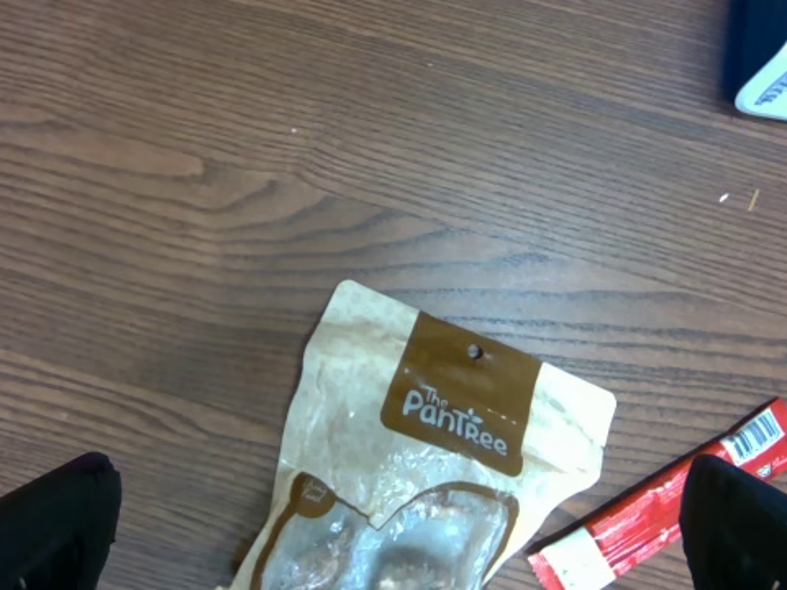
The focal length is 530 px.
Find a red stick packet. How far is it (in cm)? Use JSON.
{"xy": [627, 531], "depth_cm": 26.6}
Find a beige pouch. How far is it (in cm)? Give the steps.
Position in the image: (445, 436)
Endpoints: (284, 433), (546, 515)
Apparent span = sqrt((546 - 284)**2 + (515 - 433)**2) = 275 px
Physical span ~ 13.5 cm
Depth = focal length * physical span / apparent span = 530 * 13.5 / 275 = 26.0 cm
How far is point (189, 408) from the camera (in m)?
0.274
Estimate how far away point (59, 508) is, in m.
0.077
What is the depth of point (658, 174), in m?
0.291
